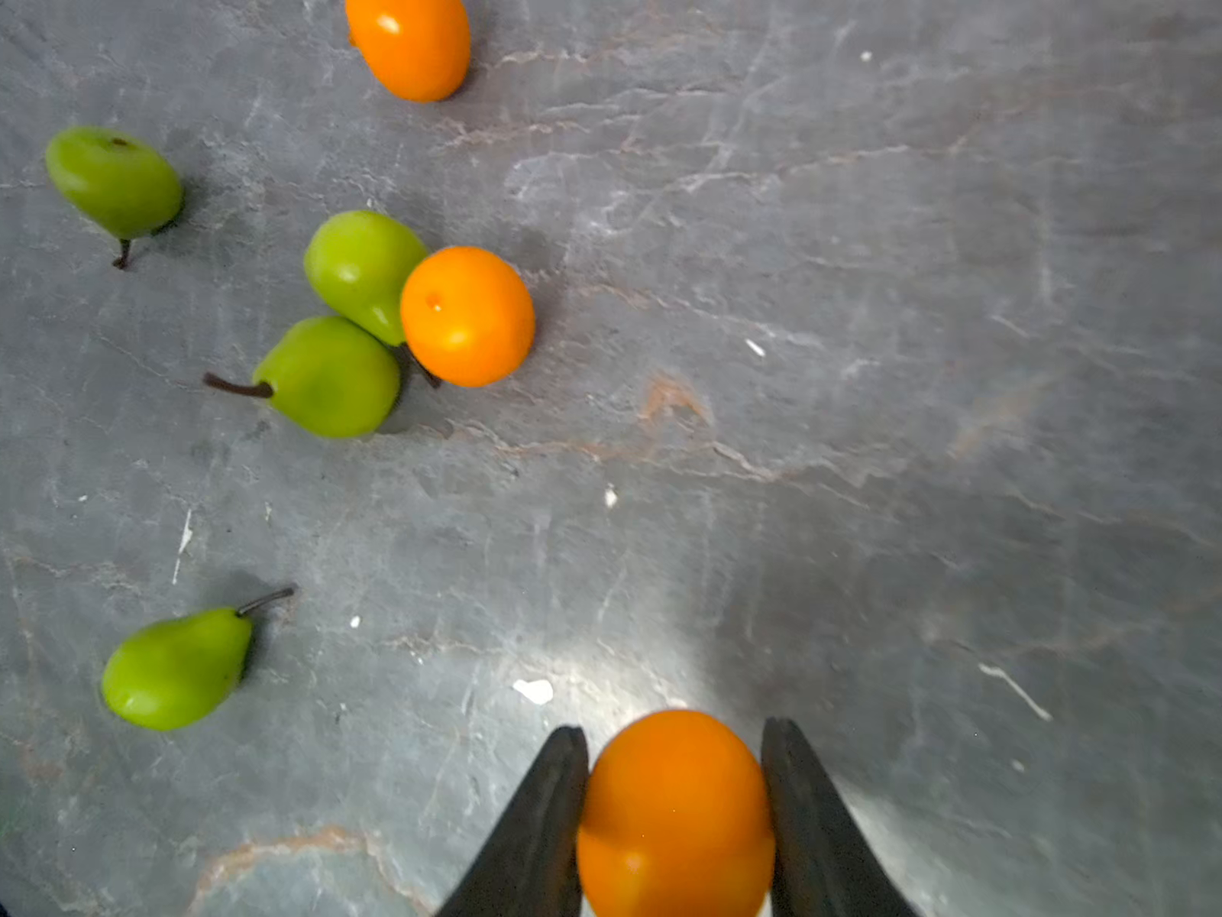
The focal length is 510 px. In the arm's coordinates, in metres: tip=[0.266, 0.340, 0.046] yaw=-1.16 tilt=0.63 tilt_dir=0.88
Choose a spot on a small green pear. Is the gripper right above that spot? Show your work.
Small green pear: at (170, 676)
Spot straight below the gripper: (665, 749)
Gap right in the picture ≈ -0.153 m
Gap up in the picture ≈ -0.003 m
Picture right, in the arm's axes = (cos(yaw), sin(yaw)) = (cos(-1.16), sin(-1.16)) = (0.399, -0.917)
Picture up, in the arm's axes = (-sin(yaw), cos(yaw)) = (0.917, 0.399)
Move = gap right * picture right + gap up * picture up = -0.153 * (0.399, -0.917) + (-0.003) * (0.917, 0.399) = (-0.064, 0.139) m
Goal = tip + move = (0.266, 0.340) + (-0.064, 0.139) = (0.202, 0.479) m
Length of the move = sqrt((-0.064)^2 + 0.139^2) = 0.153 m
Lined up (within 0.02 m)? 0.153 >= 0.02, so no
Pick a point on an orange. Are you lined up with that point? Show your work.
Orange: at (466, 297)
Spot straight below the gripper: (665, 749)
Gap right in the picture ≈ -0.052 m
Gap up in the picture ≈ 0.088 m
Picture right, in the arm's axes = (cos(yaw), sin(yaw)) = (cos(-1.16), sin(-1.16)) = (0.399, -0.917)
Picture up, in the arm's axes = (-sin(yaw), cos(yaw)) = (0.917, 0.399)
Move = gap right * picture right + gap up * picture up = -0.052 * (0.399, -0.917) + 0.088 * (0.917, 0.399) = (0.060, 0.083) m
Goal = tip + move = (0.266, 0.340) + (0.060, 0.083) = (0.326, 0.423) m
Length of the move = sqrt(0.060^2 + 0.083^2) = 0.102 m
Lined up (within 0.02 m)? 0.102 >= 0.02, so no
